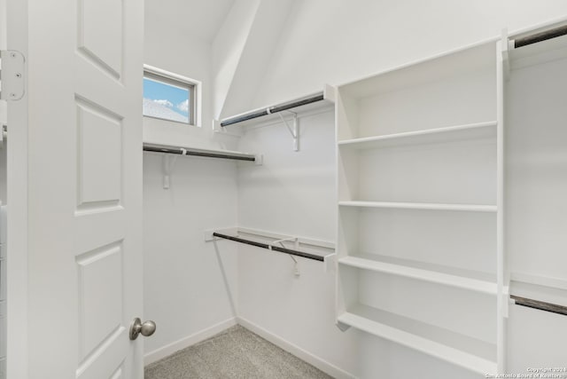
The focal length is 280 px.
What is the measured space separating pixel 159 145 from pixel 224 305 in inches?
62.3

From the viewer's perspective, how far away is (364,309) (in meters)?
1.69

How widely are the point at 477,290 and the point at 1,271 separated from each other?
157cm

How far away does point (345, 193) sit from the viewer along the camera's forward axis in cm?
162

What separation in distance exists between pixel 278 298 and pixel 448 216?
1465 millimetres

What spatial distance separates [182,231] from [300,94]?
146 centimetres

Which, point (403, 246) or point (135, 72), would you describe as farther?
point (403, 246)

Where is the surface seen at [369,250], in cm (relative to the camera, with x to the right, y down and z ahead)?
(54, 38, 172)

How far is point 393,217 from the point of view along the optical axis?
1635 millimetres

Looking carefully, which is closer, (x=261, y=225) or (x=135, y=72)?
(x=135, y=72)

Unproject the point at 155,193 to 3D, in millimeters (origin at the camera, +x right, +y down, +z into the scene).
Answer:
(-987, 27, 2121)

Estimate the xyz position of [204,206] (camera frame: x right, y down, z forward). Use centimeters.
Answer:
(-70, 15, 242)

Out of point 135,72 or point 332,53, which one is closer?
point 135,72

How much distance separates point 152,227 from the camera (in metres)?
2.12

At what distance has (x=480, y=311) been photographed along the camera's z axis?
136cm

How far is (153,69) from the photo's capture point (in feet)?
6.92

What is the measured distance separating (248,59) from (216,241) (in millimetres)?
1582

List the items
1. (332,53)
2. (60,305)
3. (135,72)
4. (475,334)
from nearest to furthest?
(60,305), (135,72), (475,334), (332,53)

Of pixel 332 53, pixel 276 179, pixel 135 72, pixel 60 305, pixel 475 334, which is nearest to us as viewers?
pixel 60 305

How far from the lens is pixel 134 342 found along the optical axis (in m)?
0.98

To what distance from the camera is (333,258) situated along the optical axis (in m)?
1.58

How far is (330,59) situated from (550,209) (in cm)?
150

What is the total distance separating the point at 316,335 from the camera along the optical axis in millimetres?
2033
